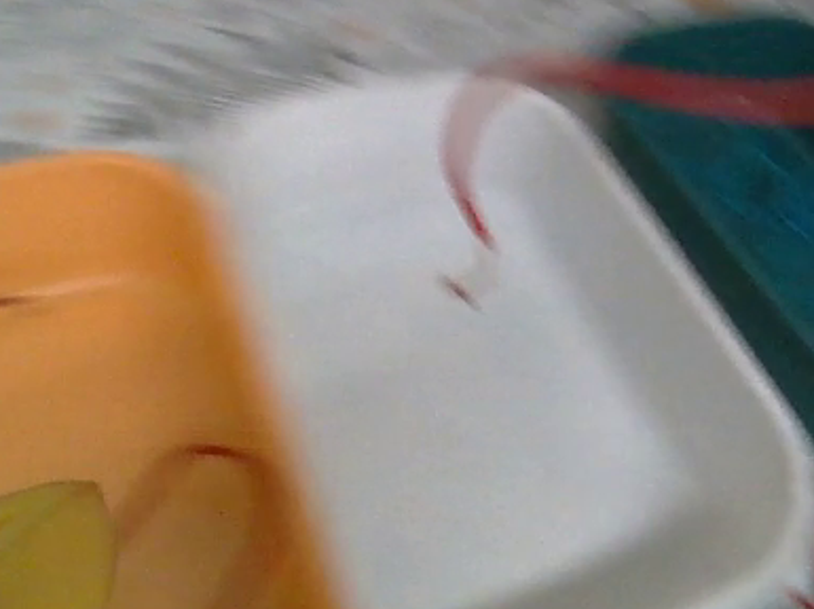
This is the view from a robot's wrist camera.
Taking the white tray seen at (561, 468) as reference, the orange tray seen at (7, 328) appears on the left side in the photo.
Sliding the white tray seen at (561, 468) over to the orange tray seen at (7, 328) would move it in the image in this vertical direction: up.
